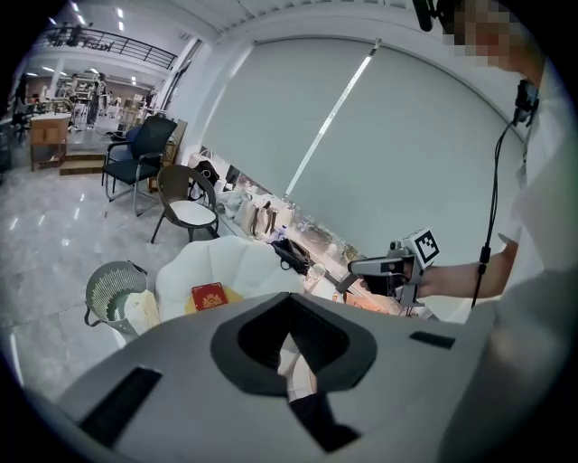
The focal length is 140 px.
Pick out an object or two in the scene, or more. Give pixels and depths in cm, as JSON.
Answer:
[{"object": "book", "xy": [209, 296], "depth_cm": 64.9}]

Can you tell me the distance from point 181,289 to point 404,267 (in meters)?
0.939

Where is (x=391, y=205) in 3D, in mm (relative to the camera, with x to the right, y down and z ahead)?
(674, -154, 769)

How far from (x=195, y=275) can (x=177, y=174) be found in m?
0.805

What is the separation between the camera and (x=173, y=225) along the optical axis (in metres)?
1.185

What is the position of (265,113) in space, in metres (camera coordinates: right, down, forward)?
(-0.227, -1.132, 1.089)

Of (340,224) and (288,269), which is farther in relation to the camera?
(340,224)

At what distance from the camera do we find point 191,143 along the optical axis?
157.5 centimetres

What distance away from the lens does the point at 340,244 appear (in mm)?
1413

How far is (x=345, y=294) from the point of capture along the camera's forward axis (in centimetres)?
101.3

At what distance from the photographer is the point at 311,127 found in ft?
3.051

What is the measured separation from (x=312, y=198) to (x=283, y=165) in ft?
1.275

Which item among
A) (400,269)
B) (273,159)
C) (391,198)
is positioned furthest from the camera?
(273,159)

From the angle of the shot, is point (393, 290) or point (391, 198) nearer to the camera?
point (393, 290)

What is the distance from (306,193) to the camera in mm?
1033

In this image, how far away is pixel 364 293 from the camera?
1.085m

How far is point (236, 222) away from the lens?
1.124 meters

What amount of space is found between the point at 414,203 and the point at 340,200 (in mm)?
507
